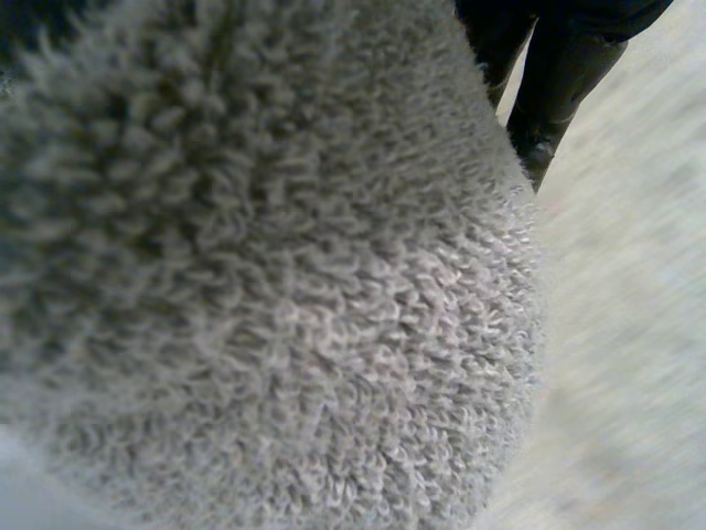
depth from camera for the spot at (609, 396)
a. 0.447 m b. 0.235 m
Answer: a. 0.447 m
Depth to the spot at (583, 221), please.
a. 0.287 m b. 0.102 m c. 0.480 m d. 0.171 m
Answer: c. 0.480 m
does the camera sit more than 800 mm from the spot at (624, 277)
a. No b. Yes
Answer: a. No
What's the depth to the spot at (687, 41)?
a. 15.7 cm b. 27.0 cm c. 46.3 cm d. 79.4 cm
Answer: c. 46.3 cm
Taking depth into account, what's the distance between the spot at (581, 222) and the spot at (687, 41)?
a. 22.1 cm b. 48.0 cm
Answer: a. 22.1 cm
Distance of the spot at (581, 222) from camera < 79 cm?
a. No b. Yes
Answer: b. Yes
